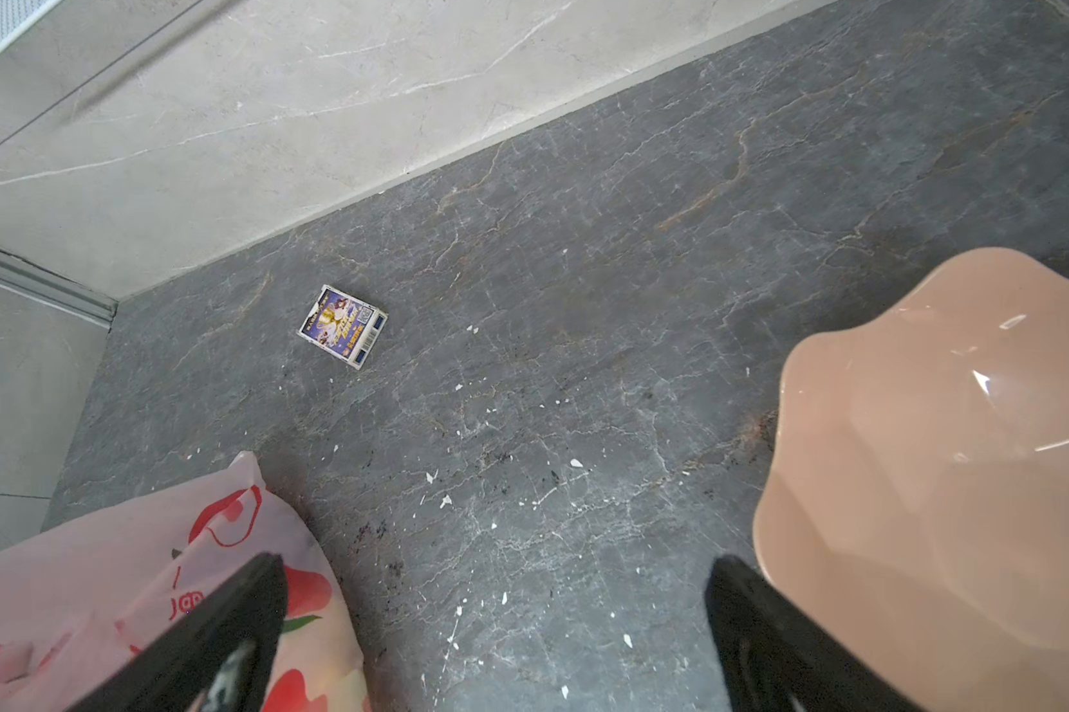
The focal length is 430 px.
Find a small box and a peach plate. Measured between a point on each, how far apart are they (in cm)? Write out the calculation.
Small box: pixel (342, 324), depth ≈ 45.3 cm
Peach plate: pixel (947, 525), depth ≈ 23.3 cm
Difference in the image plane ≈ 41.7 cm
Depth difference = 45.3 - 23.3 = 22.0 cm
Distance = √(difference in the image plane² + depth difference²) = √(41.7² + 22.0²) = 47.1 cm
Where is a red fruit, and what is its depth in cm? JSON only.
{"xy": [308, 584], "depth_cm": 32.2}
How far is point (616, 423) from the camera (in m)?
0.32
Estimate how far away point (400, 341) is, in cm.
43.7
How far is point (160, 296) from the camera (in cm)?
66.2
